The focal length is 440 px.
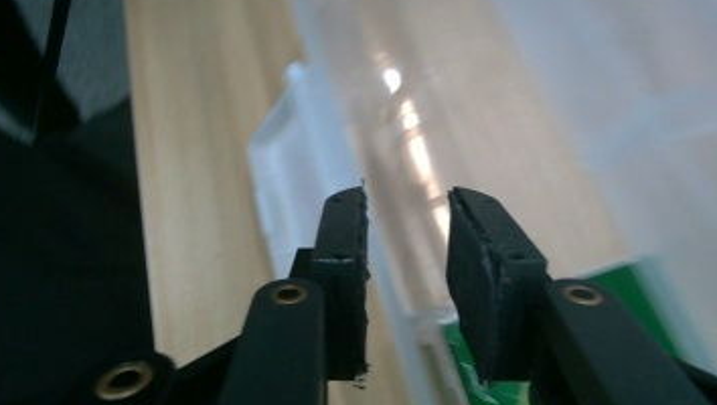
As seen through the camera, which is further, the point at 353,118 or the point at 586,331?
the point at 353,118

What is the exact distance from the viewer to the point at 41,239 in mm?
246

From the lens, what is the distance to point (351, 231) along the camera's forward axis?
8.6cm

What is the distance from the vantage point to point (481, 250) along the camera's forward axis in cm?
7.9

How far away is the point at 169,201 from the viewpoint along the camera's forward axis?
0.242 meters

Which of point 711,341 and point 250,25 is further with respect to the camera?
point 250,25

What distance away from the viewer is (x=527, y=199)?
0.760ft

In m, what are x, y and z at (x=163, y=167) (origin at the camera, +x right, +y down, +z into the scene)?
(-0.110, -0.020, 0.249)

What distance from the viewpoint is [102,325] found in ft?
0.786

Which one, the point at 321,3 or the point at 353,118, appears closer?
the point at 353,118

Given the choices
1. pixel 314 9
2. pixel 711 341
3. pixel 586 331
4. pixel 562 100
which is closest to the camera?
pixel 586 331

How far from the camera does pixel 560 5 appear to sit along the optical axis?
279 mm

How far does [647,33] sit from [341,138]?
24.1 centimetres

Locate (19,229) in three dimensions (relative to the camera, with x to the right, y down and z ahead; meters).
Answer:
(-0.184, 0.015, 0.243)

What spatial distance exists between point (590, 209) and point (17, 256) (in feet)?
0.995

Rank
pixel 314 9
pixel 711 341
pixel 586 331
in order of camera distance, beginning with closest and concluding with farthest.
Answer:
1. pixel 586 331
2. pixel 711 341
3. pixel 314 9

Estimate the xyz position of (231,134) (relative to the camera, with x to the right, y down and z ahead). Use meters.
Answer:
(-0.073, -0.039, 0.255)

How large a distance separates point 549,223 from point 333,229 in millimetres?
174

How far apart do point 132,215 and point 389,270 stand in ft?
0.551

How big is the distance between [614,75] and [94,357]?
1.089 ft

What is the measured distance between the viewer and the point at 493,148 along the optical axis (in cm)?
24.3

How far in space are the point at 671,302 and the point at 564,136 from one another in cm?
10.0

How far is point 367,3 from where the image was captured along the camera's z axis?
28.4 centimetres
